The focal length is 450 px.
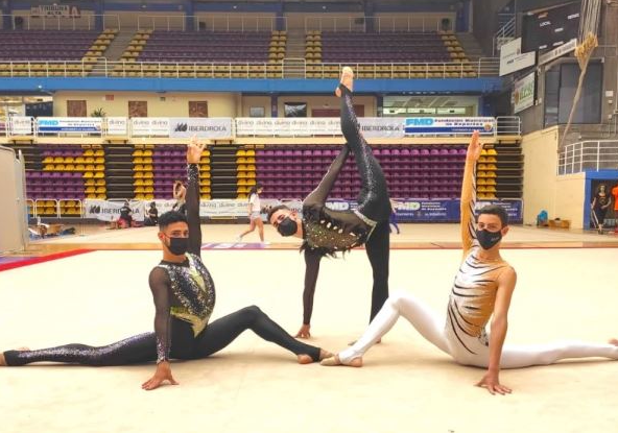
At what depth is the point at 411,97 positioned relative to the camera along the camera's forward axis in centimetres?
2504

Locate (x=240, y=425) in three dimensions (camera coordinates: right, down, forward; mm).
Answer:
(-336, 1025, 2217)

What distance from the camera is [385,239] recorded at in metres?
3.66

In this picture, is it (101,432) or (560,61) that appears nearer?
(101,432)

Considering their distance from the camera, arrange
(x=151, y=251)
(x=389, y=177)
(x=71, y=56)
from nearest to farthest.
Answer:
(x=151, y=251), (x=389, y=177), (x=71, y=56)

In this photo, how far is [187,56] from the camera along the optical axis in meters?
24.6

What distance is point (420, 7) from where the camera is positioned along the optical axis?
1136 inches

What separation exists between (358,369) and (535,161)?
18.3 m

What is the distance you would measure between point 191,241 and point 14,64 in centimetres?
2613

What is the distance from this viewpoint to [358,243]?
11.5 feet

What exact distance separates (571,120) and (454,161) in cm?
485

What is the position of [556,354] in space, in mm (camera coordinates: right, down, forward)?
(1657, 921, 3013)

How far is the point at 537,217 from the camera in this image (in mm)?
18323

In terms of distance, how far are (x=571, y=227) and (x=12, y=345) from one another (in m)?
16.9

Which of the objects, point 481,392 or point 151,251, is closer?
point 481,392

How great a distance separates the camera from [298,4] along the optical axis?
2924 cm

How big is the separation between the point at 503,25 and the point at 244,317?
26.1 metres

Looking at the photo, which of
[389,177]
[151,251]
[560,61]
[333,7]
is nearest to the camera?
[151,251]

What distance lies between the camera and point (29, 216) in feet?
65.4

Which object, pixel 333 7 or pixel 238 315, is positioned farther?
pixel 333 7

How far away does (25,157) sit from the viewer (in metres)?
19.9

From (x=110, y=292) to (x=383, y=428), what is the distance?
4.49 meters

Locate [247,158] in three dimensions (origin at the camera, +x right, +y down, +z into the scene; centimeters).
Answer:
(-274, -262, 2024)
